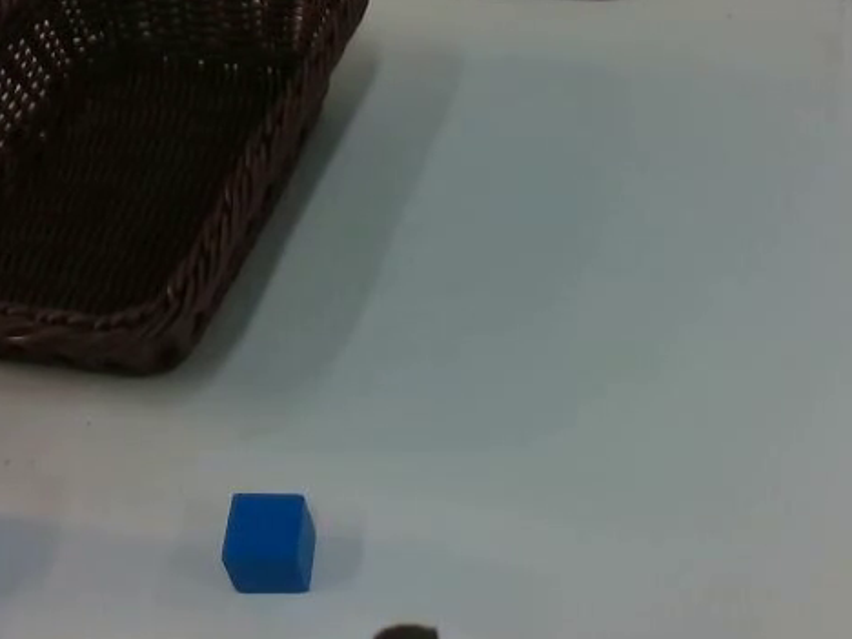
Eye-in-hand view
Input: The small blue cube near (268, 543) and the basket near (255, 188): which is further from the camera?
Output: basket
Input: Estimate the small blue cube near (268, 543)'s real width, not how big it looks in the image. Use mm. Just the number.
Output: 37
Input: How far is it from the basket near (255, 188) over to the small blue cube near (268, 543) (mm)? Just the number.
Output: 174
